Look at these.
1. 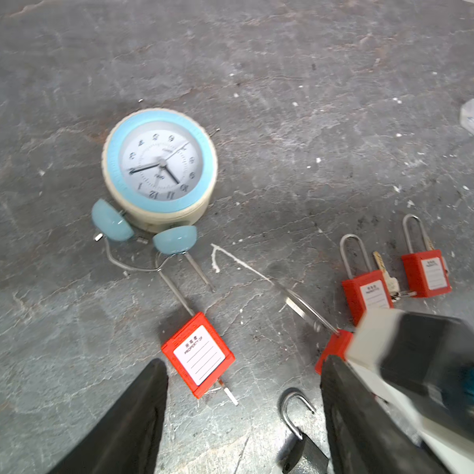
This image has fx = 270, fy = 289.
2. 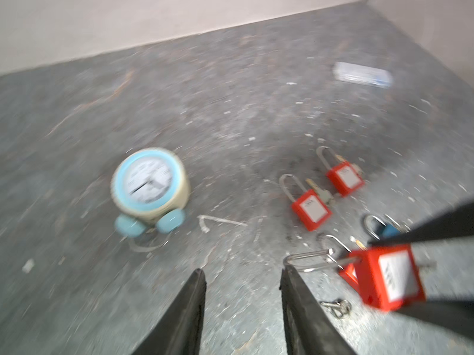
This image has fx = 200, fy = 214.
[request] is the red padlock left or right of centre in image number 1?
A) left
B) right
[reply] B
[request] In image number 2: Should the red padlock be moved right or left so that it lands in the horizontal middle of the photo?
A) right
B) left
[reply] B
